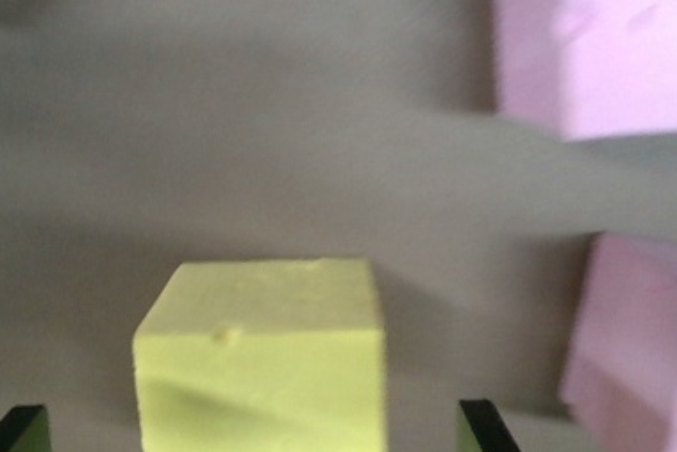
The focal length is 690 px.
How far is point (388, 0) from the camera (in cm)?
21.2
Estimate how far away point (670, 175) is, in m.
0.221
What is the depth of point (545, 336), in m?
0.231
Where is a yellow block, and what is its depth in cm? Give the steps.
Location: (261, 397)
Edges: (139, 402), (385, 398)
Size in the image = √((385 − 139)² + (402 − 398)²) = 246 px
True size ≈ 6.3 cm
Depth = focal length × true size / size in the image = 690 × 6.3 / 246 = 17.7 cm
